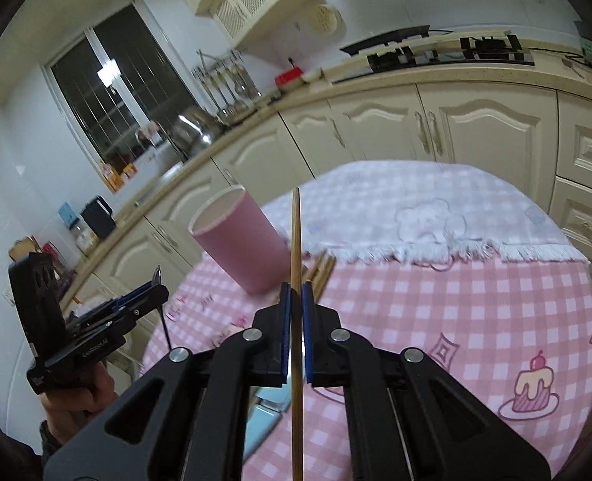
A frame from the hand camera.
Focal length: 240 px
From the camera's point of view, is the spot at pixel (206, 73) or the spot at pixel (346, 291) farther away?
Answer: The spot at pixel (206, 73)
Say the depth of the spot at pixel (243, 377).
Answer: Roughly 6.2 cm
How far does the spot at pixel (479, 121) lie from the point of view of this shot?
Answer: Roughly 40.5 cm
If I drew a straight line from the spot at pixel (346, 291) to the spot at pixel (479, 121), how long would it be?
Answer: Roughly 57.0 cm
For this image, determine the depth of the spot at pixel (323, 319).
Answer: Roughly 9.4 cm
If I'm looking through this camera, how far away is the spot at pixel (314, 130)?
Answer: Roughly 102.3 cm
